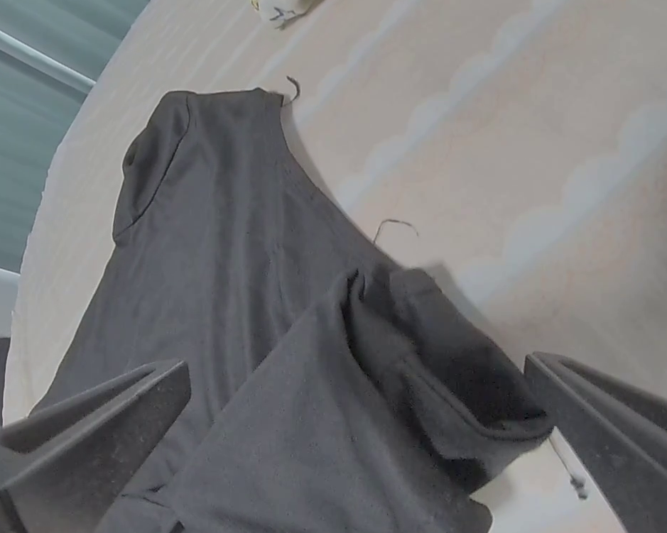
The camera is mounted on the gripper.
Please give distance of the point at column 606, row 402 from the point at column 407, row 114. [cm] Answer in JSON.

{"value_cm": 14.8}

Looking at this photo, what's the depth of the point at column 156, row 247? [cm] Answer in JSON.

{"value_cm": 30.8}

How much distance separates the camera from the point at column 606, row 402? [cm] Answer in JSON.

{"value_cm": 6.5}

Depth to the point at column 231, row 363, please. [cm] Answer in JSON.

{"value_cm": 21.0}

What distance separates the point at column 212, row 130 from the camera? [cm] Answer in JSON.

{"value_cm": 26.7}

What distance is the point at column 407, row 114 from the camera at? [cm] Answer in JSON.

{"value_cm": 16.8}

